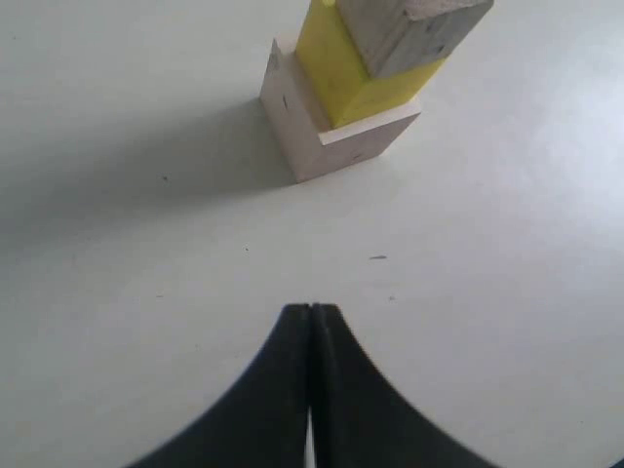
Prompt: How much distance lies between the point at (x=392, y=442) and the point at (x=102, y=120), point to point in mm?
Response: 355

Prompt: Please report how much more distance separates the camera from the point at (x=223, y=205) than from the point at (x=392, y=442). [mm]
Response: 300

Prompt: What depth would a depth sensor at the camera report for the point at (x=147, y=136) in mm?
Response: 366

Prompt: the depth at the point at (x=167, y=349) in mm?
Response: 327

Prompt: In the actual world, the point at (x=147, y=136) is how far from the point at (x=182, y=309) in mm?
Response: 134

Prompt: Roughly how far is the point at (x=167, y=349) from the point at (x=379, y=124) in the actual scene in mm?
Response: 209

Prompt: Depth reading at the point at (x=182, y=309) in mm?
Response: 336

